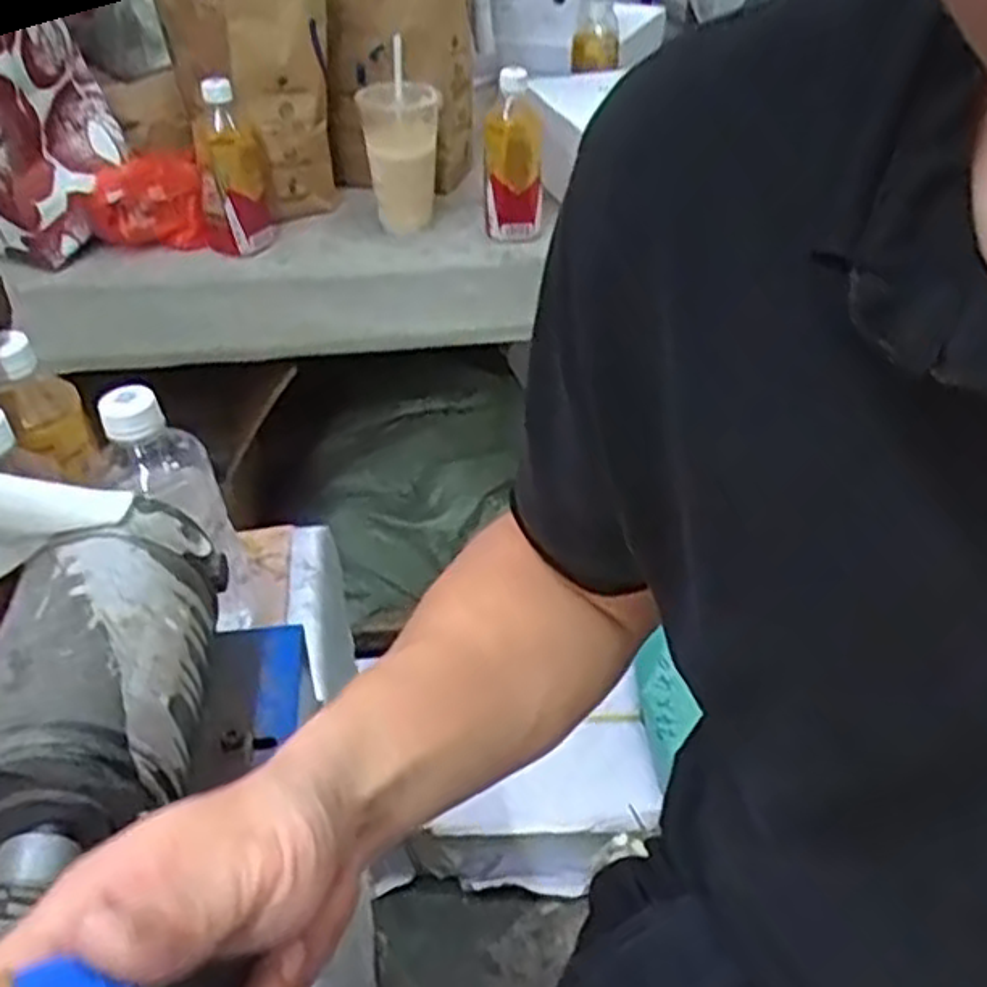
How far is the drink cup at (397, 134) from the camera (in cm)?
110.2
